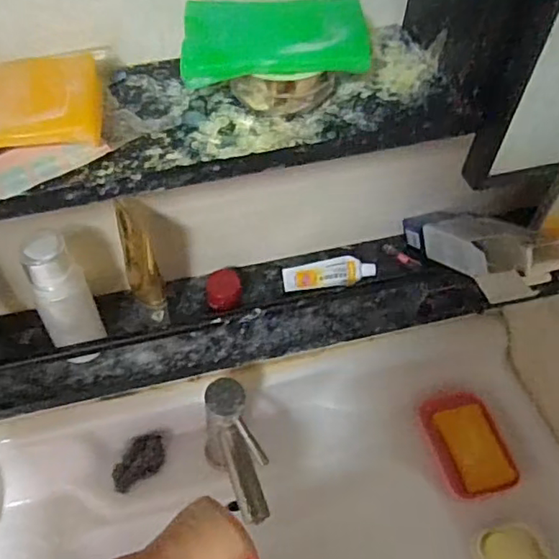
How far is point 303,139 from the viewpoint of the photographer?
0.33 metres

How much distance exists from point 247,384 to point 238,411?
13.2 centimetres

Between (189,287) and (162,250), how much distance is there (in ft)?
0.17

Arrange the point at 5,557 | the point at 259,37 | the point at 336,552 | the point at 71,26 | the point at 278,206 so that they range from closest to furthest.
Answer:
the point at 259,37 → the point at 71,26 → the point at 278,206 → the point at 5,557 → the point at 336,552

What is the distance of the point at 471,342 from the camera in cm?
84.2

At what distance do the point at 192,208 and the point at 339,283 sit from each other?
0.515ft

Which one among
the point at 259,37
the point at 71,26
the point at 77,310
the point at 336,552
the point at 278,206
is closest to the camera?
the point at 259,37

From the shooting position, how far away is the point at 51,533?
0.70 m

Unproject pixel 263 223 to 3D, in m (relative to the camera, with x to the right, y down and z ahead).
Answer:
(-0.016, -0.054, 0.547)

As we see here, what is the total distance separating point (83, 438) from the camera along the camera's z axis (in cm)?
71.8

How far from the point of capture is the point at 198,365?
1.635 feet

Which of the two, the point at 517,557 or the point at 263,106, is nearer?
the point at 263,106

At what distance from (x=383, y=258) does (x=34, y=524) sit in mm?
532

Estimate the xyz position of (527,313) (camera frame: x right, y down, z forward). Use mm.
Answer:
(319, 43, 775)

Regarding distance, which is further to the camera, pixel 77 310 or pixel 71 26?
pixel 77 310

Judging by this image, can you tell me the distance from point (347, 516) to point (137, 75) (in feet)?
2.22

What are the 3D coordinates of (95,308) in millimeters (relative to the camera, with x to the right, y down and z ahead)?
(-159, 25, 481)

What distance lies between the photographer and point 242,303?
540 millimetres

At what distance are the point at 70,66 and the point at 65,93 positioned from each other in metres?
0.02

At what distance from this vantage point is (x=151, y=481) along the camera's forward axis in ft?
2.41

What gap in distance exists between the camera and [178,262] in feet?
1.77

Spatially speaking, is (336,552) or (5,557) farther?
(336,552)

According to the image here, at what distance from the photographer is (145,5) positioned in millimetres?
348
